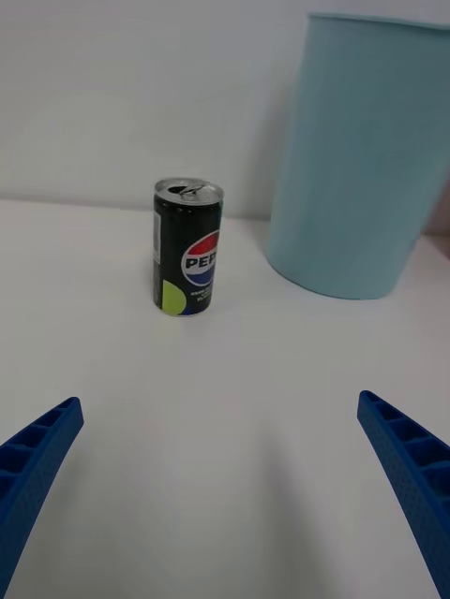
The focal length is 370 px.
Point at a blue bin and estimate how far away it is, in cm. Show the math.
Pixel: (366, 158)
Opposite edges: (339, 297), (393, 20)
Apparent size = √((393 − 339)² + (297 − 20)²) = 282 px
Actual size ≈ 22.0 cm
Distance from the camera = focal length × actual size ÷ apparent size = 370 × 22.0 ÷ 282 = 28.9 cm
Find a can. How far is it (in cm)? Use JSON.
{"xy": [188, 248], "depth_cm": 27.4}
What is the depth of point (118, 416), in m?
0.227
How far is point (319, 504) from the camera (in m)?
0.197
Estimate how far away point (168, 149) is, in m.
0.446
